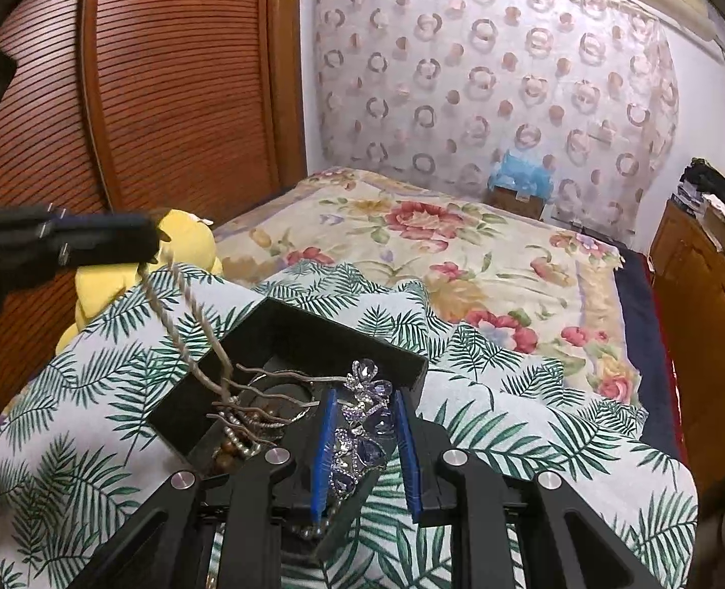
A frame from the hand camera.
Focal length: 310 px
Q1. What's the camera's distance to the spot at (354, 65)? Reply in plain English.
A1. It's about 162.7 cm away.

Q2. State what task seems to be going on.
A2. Grippers are handling jewelry, either picking it out of an open box or putting it in.

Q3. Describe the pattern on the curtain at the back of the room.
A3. Rings and dots

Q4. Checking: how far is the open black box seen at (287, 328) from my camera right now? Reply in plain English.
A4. 22.3 cm.

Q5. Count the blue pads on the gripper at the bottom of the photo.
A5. Two

